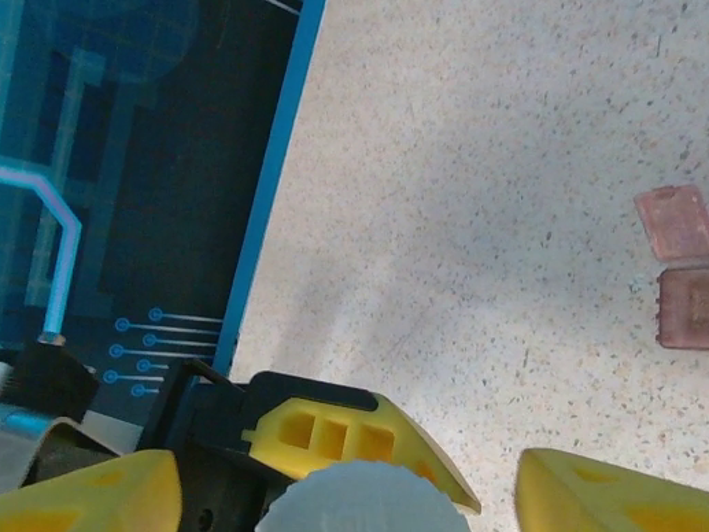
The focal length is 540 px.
As seen in the photo, which lies farther from the camera: point x=627, y=277 or point x=706, y=347?
point x=627, y=277
What's the camera depth reading for point x=401, y=121 (centimeters)?
48.5
Is point x=397, y=70 further back in the scene than point x=359, y=424? Write 1 for yes and 0 for no.
1
Which sits closer to the camera, point x=320, y=405 or point x=621, y=158, in this frame?
point x=320, y=405
